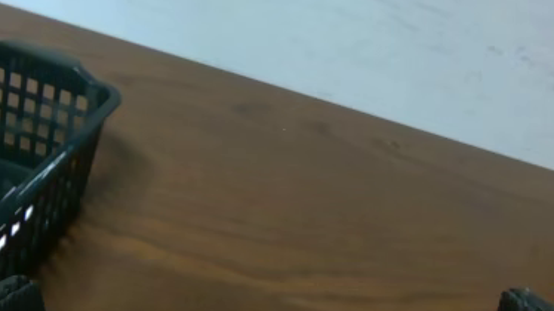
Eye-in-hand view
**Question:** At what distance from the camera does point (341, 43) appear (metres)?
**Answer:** 0.596 metres

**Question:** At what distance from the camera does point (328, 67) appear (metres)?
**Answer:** 0.613 metres

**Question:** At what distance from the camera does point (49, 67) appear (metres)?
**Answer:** 0.317 metres

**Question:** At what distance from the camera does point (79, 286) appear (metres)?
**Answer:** 0.288 metres

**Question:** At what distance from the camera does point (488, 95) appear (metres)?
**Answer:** 0.631 metres

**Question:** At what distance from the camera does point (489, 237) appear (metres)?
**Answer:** 0.481 metres

